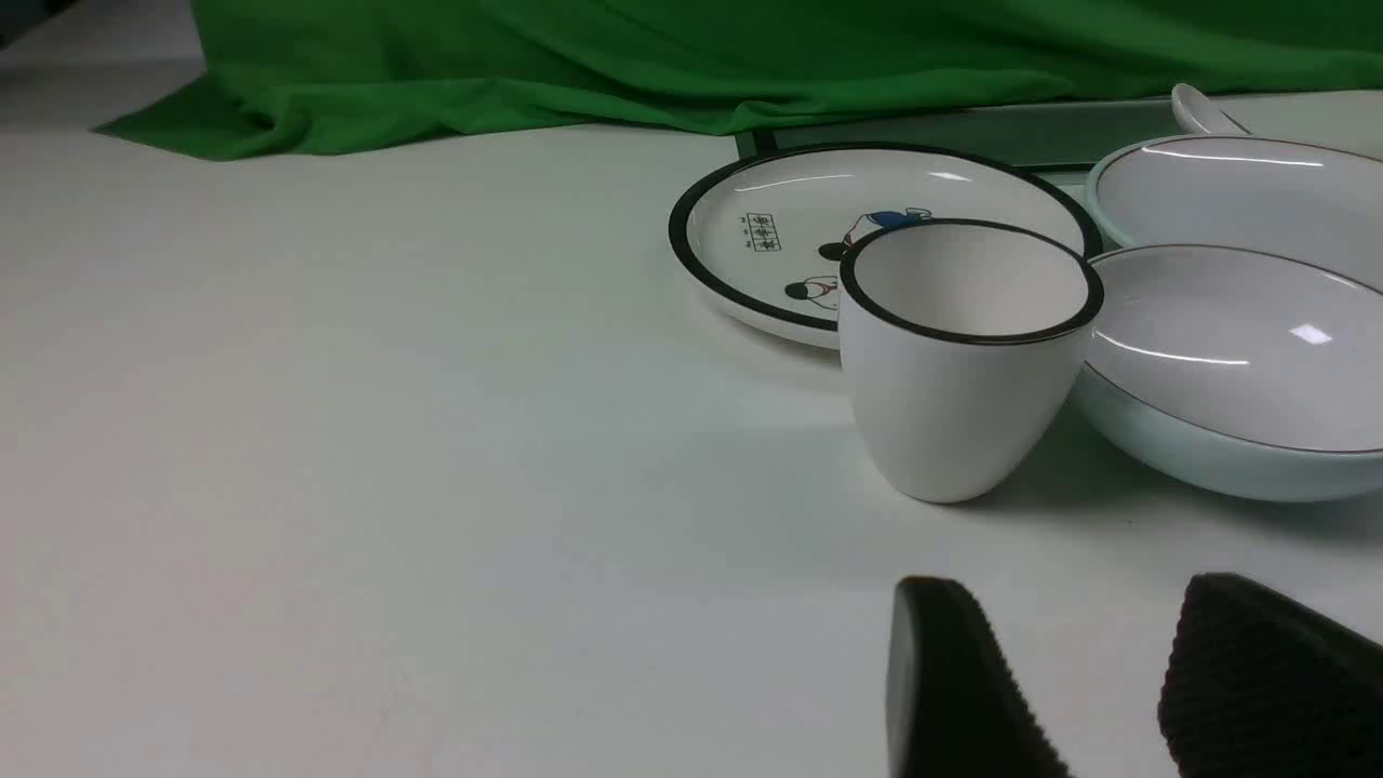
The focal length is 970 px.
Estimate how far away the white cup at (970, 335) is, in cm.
31.4
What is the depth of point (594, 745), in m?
0.253
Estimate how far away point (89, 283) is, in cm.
45.0
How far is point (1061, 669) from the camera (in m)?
0.270
